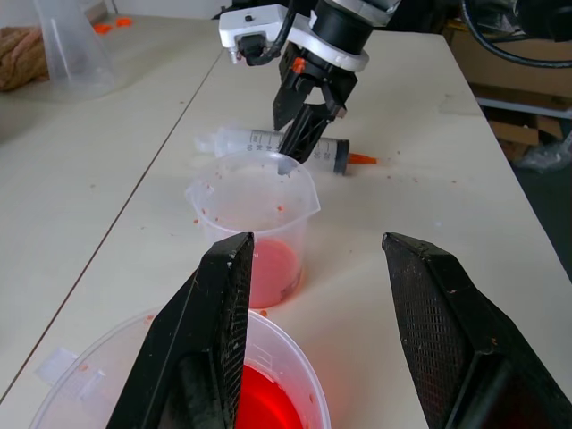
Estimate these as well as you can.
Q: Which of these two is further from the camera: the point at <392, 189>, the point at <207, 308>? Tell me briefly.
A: That's the point at <392, 189>.
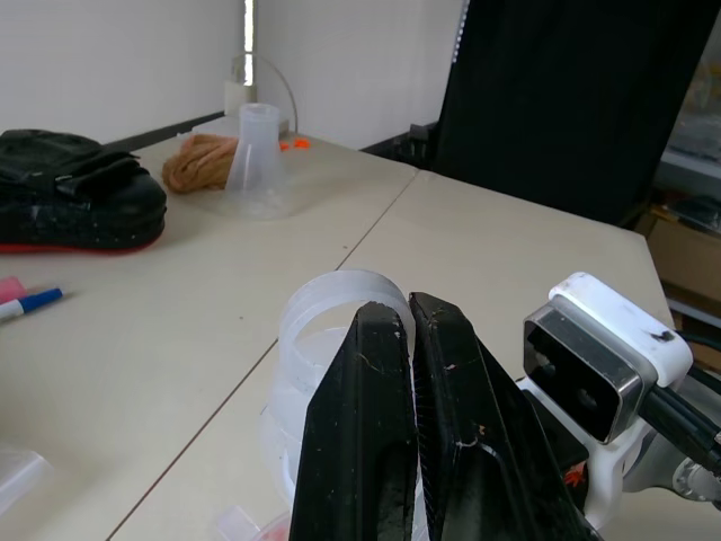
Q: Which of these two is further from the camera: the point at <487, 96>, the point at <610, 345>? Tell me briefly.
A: That's the point at <487, 96>.
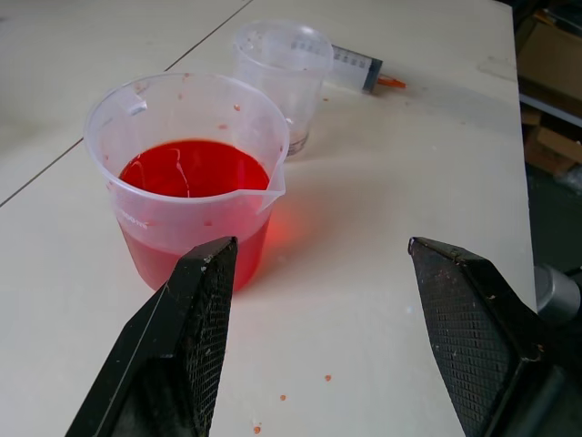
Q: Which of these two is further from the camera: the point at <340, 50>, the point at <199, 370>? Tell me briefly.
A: That's the point at <340, 50>.
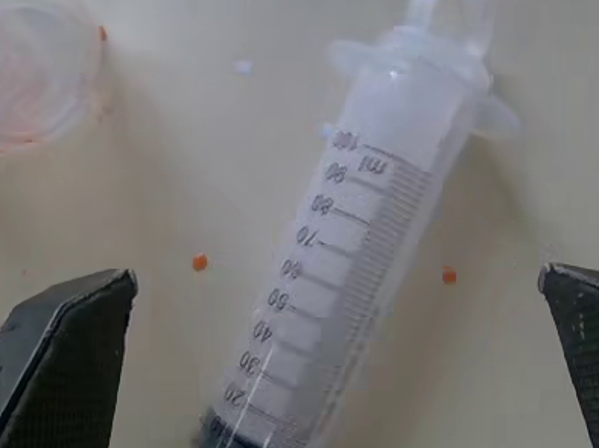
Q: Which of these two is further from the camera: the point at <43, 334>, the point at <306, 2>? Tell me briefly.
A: That's the point at <306, 2>.
